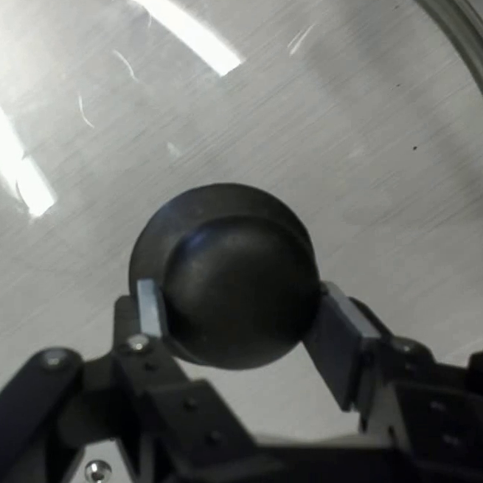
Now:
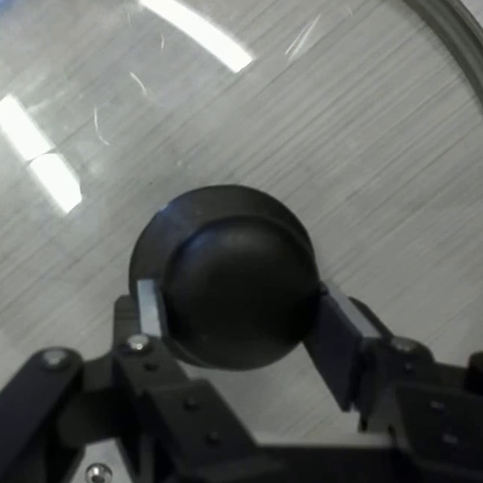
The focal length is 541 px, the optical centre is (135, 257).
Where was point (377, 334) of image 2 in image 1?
on the gripper
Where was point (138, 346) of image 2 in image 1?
on the gripper
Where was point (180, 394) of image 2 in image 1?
on the gripper
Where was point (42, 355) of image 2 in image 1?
on the gripper
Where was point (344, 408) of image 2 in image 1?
on the gripper
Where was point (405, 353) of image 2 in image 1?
on the gripper
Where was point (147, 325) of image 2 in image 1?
on the gripper
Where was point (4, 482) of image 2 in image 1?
on the gripper
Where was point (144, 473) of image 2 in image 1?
on the gripper
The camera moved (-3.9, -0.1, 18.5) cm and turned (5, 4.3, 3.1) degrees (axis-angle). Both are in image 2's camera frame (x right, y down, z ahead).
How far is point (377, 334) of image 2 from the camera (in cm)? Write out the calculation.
In image 1: it moves with the camera, so can't triangulate
Estimated depth ≈ 13.4 cm
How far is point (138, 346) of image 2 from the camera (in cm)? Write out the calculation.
In image 1: it moves with the camera, so can't triangulate
Estimated depth ≈ 12.4 cm
